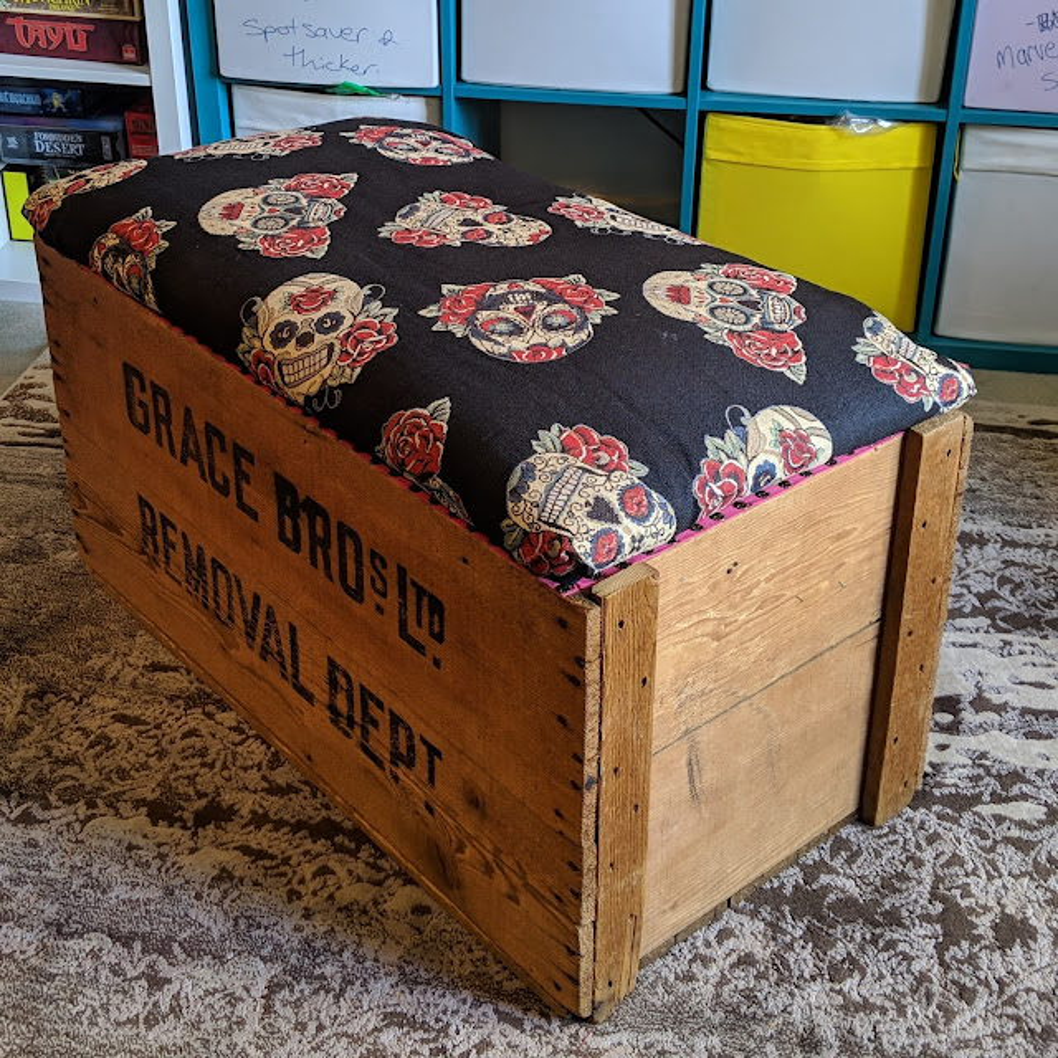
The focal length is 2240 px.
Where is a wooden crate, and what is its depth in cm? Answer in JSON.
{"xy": [508, 667], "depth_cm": 196.0}
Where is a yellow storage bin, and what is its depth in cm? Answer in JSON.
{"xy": [822, 204], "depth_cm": 325.0}
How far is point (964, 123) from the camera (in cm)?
317.1
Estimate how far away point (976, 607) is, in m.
2.694
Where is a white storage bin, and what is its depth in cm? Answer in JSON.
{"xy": [319, 108], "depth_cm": 333.1}
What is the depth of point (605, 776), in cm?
194.4
